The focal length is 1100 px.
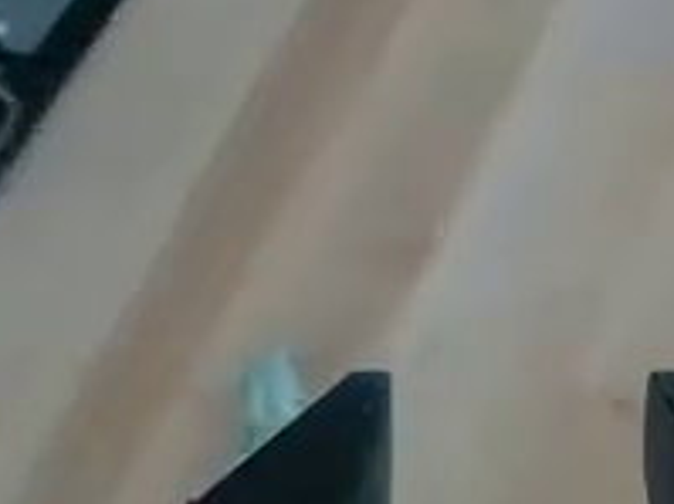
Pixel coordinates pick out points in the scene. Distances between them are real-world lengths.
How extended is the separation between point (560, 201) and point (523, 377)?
48 millimetres

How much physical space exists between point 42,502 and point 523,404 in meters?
0.122

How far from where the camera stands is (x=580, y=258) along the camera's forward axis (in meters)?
0.263

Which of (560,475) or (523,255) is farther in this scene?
(523,255)

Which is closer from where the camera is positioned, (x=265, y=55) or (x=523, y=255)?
(x=523, y=255)

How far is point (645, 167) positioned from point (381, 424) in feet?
0.629

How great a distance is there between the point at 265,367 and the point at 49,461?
0.063 m

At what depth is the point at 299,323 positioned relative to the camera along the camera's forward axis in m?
0.281

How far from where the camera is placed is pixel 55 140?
34.1 centimetres

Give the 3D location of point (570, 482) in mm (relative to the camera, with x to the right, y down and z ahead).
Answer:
(51, 50, 238)

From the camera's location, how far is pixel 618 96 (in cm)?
28.2

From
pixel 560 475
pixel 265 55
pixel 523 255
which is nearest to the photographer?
pixel 560 475

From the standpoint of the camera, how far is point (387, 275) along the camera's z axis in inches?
11.00

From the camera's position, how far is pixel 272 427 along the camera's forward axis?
259 millimetres

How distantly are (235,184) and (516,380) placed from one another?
10.2 cm

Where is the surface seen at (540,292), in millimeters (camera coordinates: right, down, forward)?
(49, 10, 263)

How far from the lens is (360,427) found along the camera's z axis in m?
0.091

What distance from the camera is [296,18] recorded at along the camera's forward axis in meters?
0.333

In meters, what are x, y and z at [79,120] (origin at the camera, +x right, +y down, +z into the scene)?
(-0.077, -0.040, 0.343)

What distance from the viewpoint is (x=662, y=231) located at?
25.9cm

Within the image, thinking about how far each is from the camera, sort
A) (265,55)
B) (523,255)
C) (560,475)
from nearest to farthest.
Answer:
(560,475), (523,255), (265,55)

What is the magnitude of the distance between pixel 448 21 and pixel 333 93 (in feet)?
0.127

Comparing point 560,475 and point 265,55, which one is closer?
point 560,475
